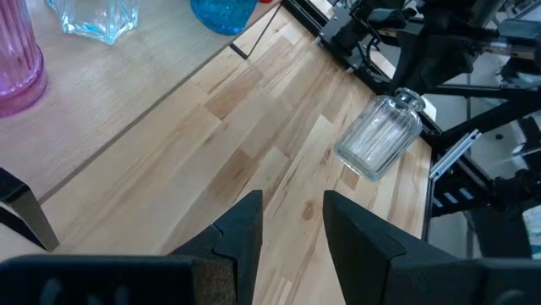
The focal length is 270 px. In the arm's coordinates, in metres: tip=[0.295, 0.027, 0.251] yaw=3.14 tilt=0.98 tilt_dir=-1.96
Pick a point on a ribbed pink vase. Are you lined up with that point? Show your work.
Ribbed pink vase: pixel (23, 75)
Spot straight below the gripper: (169, 274)
Error right in the picture ≈ -0.133 m
Error up in the picture ≈ 0.084 m
Picture right, in the arm's axes = (cos(yaw), sin(yaw)) = (cos(3.14), sin(3.14)) = (-1.000, 0.002)
Picture up, in the arm's axes = (-sin(yaw), cos(yaw)) = (-0.002, -1.000)
Move = error right × picture right + error up × picture up = -0.133 × (-1.000, 0.002) + 0.084 × (-0.002, -1.000) = (0.133, -0.084) m
New position = tip + move = (0.295, 0.027) + (0.133, -0.084) = (0.428, -0.057) m
Distance to move = √(0.133² + (-0.084)²) = 0.157 m
Lined up (within 0.02 m)? 0.157 ≥ 0.02, so no
